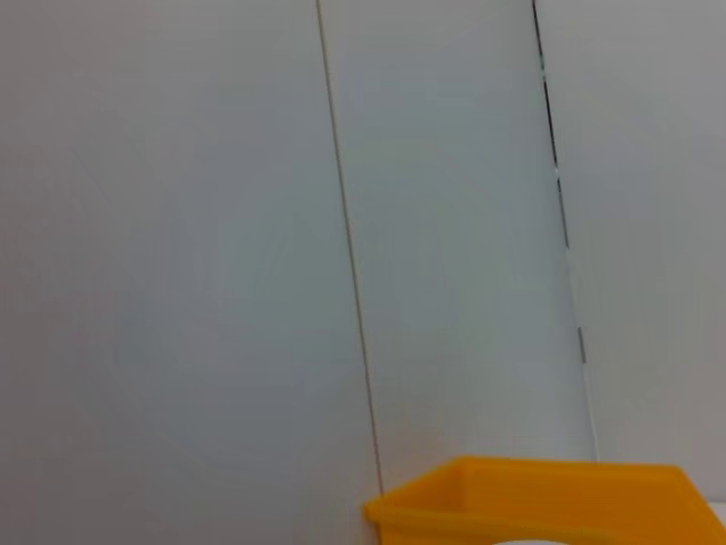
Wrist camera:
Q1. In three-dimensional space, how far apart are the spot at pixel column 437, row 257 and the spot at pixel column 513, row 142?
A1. 20.8 cm

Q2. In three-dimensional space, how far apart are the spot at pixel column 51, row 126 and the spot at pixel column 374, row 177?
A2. 25.7 cm

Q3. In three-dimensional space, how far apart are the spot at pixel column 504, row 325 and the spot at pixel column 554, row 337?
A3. 10.6 cm

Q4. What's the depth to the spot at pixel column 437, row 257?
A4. 59.7 cm

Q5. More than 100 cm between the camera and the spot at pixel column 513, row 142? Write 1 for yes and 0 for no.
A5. 0

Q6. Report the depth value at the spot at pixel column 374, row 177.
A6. 54.4 cm

